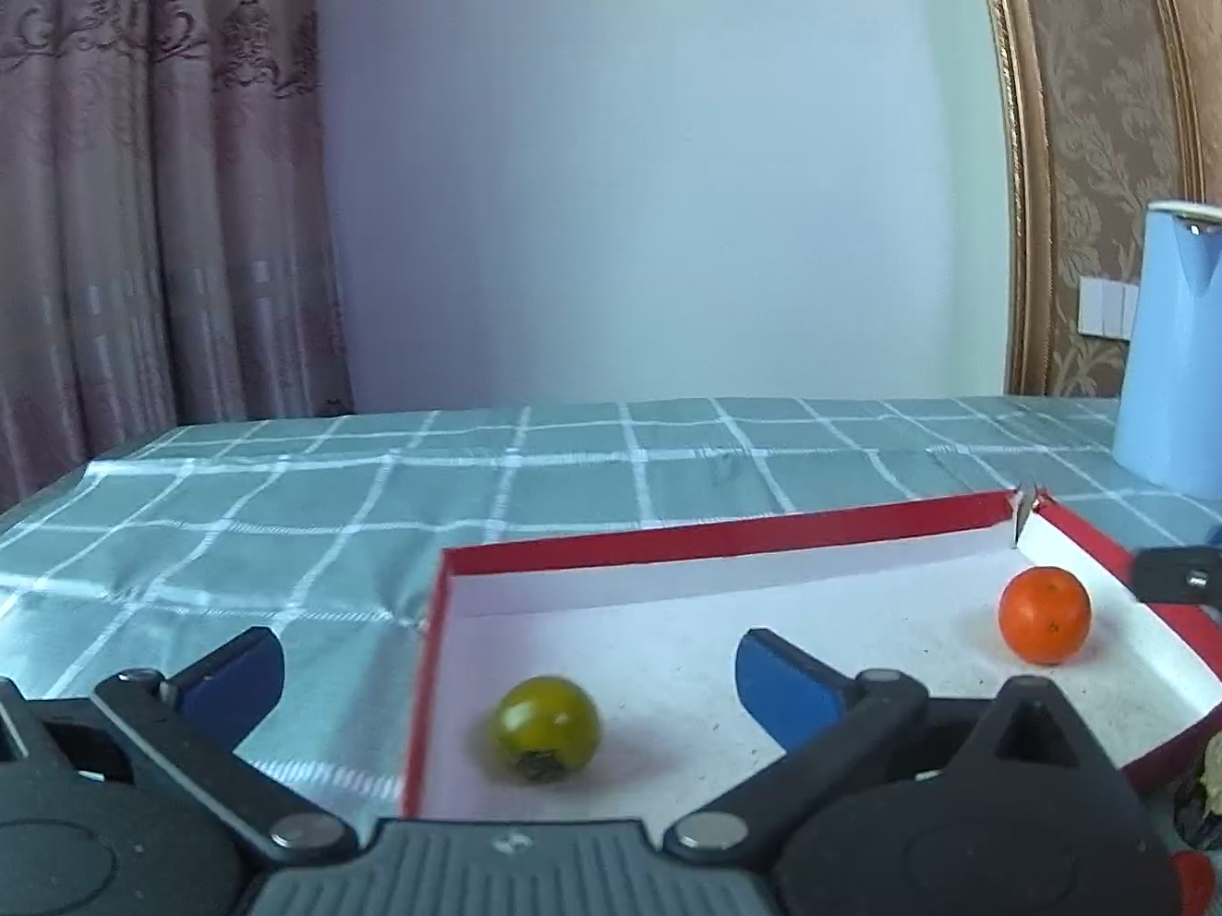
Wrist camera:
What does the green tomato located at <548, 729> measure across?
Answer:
1.3 inches
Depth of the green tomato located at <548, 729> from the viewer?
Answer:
7.8 inches
